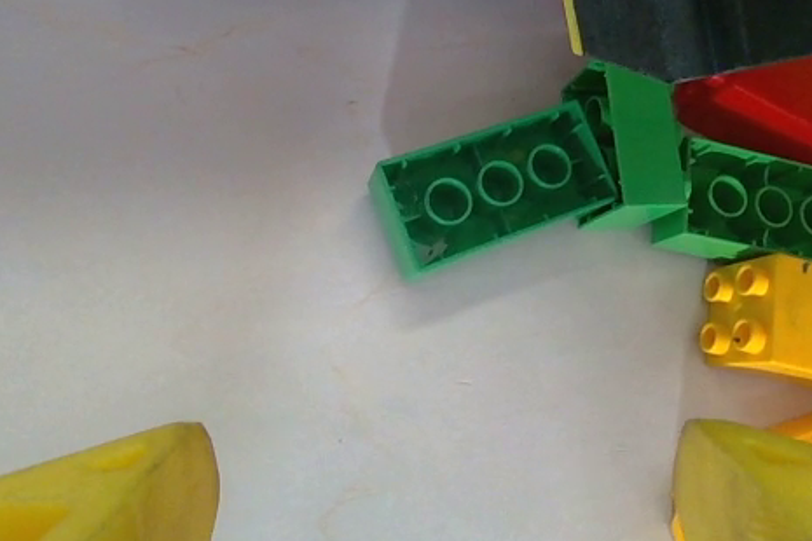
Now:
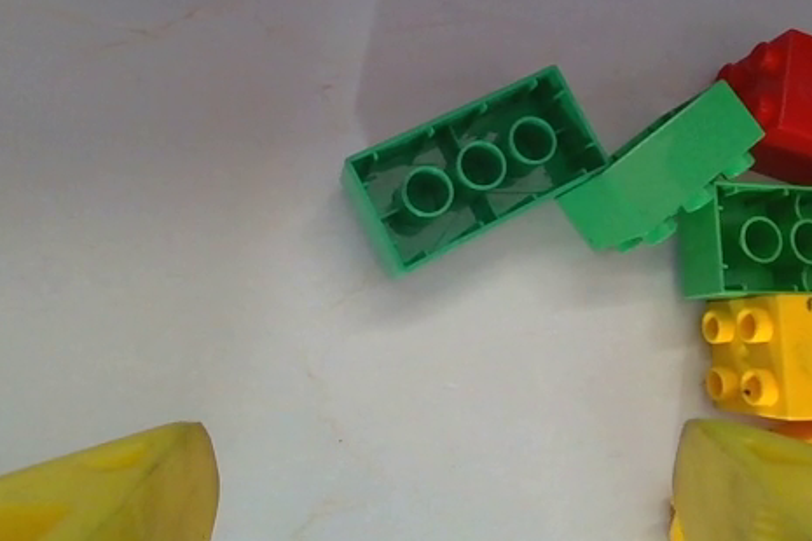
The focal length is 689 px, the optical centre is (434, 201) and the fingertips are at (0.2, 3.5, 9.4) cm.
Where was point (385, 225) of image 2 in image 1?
[406, 229]
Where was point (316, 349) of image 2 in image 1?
[341, 345]
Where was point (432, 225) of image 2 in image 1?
[450, 233]
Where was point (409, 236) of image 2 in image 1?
[428, 241]
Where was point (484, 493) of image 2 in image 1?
[498, 482]
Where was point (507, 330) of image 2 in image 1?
[521, 331]
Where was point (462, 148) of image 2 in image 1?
[484, 167]
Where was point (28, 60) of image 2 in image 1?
[74, 72]
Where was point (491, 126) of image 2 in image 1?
[512, 149]
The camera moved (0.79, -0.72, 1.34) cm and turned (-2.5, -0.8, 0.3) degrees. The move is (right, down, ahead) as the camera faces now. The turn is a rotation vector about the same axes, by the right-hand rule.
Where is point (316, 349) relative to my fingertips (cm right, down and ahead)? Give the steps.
Same point in image 1: (341, 345)
Lens distortion: small
With the camera's turn undone = (341, 345) rotated by (2.5, 0.8, -0.3) degrees = (352, 314)
Disparity in x = 352 - 316 = 36 px
Pixels from centre = 352 - 434 = -82 px
Depth = (focal length × move right - pixels from centre × move ahead) / disparity = (689 × 0.79 - (-82) × 1.34) / 36 = (544.31 - (-109.88)) / 36 = 654.19 / 36 = 18.2 cm
Right of the camera = (x - centre x) × depth / focal length = (316 - 434) × 18.2 / 689 = -3.1 cm
Down from the camera = (y - centre y) × depth / focal length = (349 - 201) × 18.2 / 689 = 3.9 cm
Offset = (right, down, depth) - fingertips = (-3.1, 3.9, 18.2) - (0.2, 3.5, 9.4) = (-3.3, 0.4, 8.8) cm
Between the fingers? no
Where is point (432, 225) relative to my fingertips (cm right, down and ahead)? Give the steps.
Same point in image 1: (450, 233)
Lens distortion: small
With the camera's turn undone = (450, 233) rotated by (2.5, 0.8, -0.3) degrees = (460, 203)
Disparity in x = 460 - 432 = 28 px
Pixels from centre = 460 - 434 = 26 px
Depth = (focal length × move right - pixels from centre × move ahead) / disparity = (689 × 0.79 - 26 × 1.34) / 28 = (544.31 - 34.84) / 28 = 509.47 / 28 = 18.2 cm
Right of the camera = (x - centre x) × depth / focal length = (432 - 434) × 18.2 / 689 = -0.1 cm
Down from the camera = (y - centre y) × depth / focal length = (225 - 201) × 18.2 / 689 = 0.6 cm
Offset = (right, down, depth) - fingertips = (-0.1, 0.6, 18.2) - (0.2, 3.5, 9.4) = (-0.3, -2.9, 8.8) cm
Between the fingers? no
